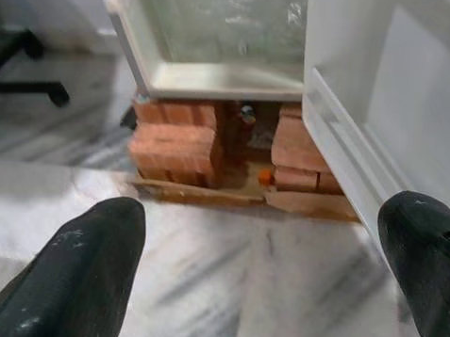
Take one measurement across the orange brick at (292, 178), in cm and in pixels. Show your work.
Real size ~ 9.2 cm
Edge pixels: (274, 178), (317, 180)
Apparent size = sqrt((317 - 274)**2 + (180 - 178)**2) = 43 px
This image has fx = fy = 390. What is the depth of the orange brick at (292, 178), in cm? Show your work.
Distance = focal length * real size / apparent size = 390 * 9.2 / 43 = 83.4 cm
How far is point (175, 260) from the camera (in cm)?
87.0
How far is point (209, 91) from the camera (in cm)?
83.0
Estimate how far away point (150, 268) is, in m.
0.865
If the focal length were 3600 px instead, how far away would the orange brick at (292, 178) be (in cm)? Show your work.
Distance = focal length * real size / apparent size = 3600 * 9.2 / 43 = 770.2 cm
